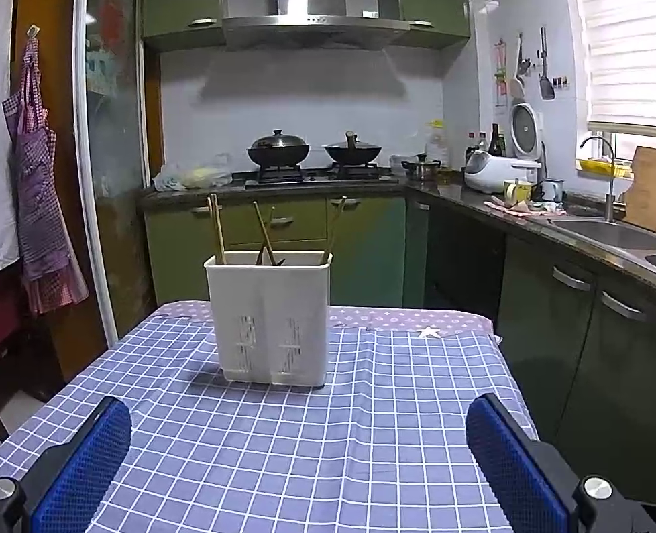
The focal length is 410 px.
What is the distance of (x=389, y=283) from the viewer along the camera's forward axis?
7.097 feet

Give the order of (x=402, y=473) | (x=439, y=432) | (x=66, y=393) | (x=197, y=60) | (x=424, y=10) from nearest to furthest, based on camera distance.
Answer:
1. (x=402, y=473)
2. (x=439, y=432)
3. (x=66, y=393)
4. (x=424, y=10)
5. (x=197, y=60)

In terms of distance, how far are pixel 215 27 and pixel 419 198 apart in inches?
52.06

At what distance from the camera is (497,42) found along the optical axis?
1878 mm

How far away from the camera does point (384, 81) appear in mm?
2378

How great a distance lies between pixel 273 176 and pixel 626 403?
187.3 centimetres

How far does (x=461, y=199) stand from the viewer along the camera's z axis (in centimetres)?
151.7

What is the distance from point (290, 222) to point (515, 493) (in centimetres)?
192.4

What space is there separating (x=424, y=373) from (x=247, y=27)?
190.4 cm

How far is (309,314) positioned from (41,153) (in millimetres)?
1226

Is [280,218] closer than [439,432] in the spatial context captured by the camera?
No

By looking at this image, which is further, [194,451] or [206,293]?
[206,293]

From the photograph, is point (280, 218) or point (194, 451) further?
point (280, 218)

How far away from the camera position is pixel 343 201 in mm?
1962

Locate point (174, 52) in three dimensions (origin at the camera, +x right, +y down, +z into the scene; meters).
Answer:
(-0.888, -1.297, 2.111)

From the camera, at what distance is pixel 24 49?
3.477 feet

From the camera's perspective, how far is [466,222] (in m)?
1.418

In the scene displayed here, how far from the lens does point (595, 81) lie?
1.346 metres

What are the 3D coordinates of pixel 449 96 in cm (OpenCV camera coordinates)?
(77.7, -107.1, 238.1)

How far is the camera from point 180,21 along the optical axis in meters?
1.740

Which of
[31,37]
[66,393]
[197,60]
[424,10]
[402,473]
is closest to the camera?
[402,473]

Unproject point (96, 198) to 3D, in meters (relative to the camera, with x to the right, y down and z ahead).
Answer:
(-0.848, -0.264, 1.341)

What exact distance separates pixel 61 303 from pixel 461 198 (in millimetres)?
1580
